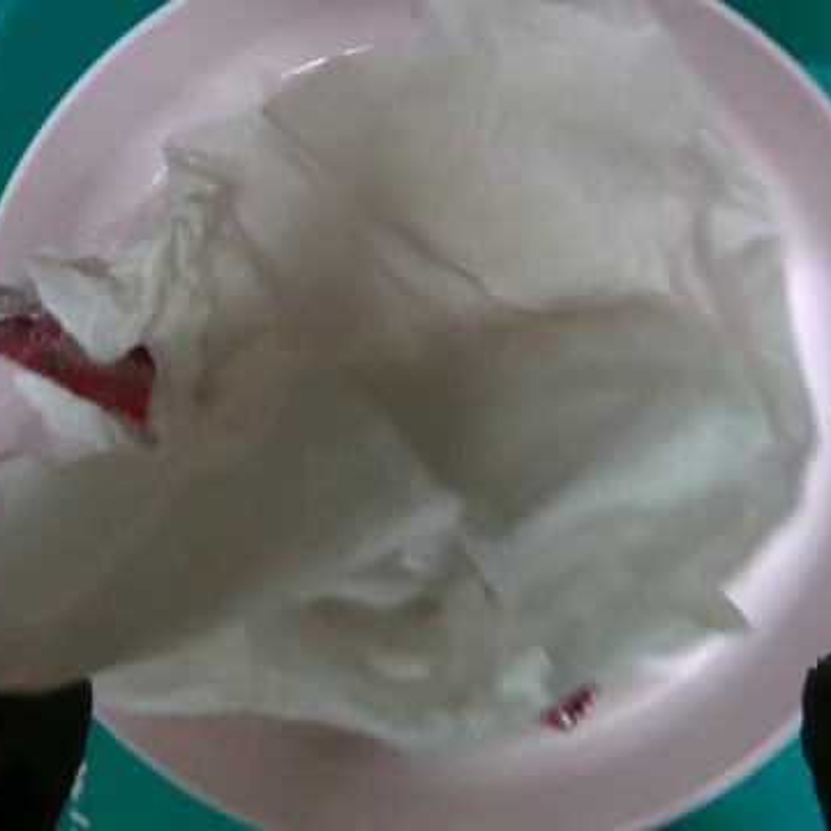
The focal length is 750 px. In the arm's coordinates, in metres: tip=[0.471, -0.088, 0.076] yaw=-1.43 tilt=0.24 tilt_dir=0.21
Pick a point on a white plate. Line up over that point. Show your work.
White plate: pixel (691, 723)
Where the gripper would land: (448, 557)
Offset right in the image ~ 0.052 m
Offset up in the image ~ -0.045 m
Image right, in the arm's axes = (cos(yaw), sin(yaw)) = (cos(-1.43), sin(-1.43)) = (0.140, -0.990)
Image up, in the arm's axes = (-sin(yaw), cos(yaw)) = (0.990, 0.140)
Move = offset right * image right + offset up * image up = 0.052 * (0.140, -0.990) + (-0.045) * (0.990, 0.140) = (-0.037, -0.058) m
New position = tip + move = (0.471, -0.088) + (-0.037, -0.058) = (0.434, -0.146) m
Length of the move = sqrt((-0.037)**2 + (-0.058)**2) = 0.069 m
Lined up before moving (within 0.02 m)? 0.069 >= 0.02, so no
